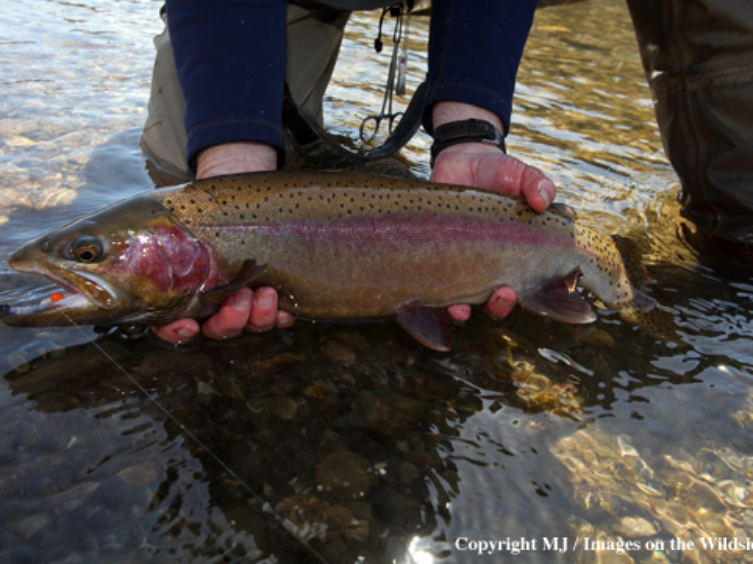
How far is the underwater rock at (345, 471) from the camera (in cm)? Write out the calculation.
Edges: (316, 475), (375, 475)
Physical size: about 4.0 cm
Size in pixels = 375 - 316 = 59 px
Focal length: about 670 px
Distance from the camera = focal length * physical size / size in pixels = 670 * 4.0 / 59 = 45.4 cm
